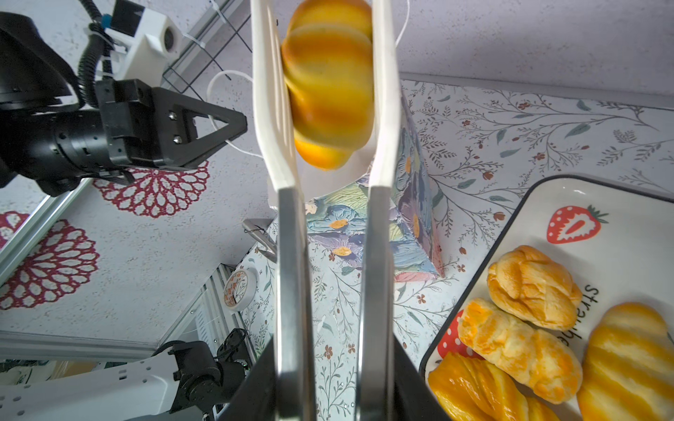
(1) need width of the loaf at <525, 351>
Answer in centimetres.
Solution: 5.5
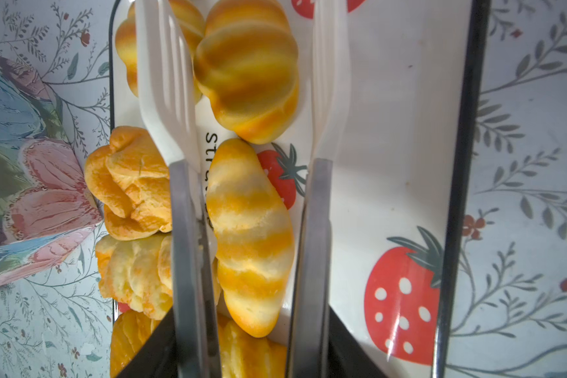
(2) need width of the striped croissant at <248, 214>
Answer in centimetres.
Solution: 5.0
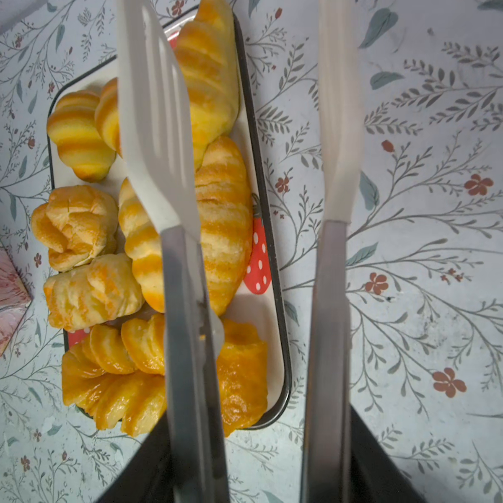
(3) need width of the croissant at <92, 294>
Answer in centimetres.
Solution: 5.5
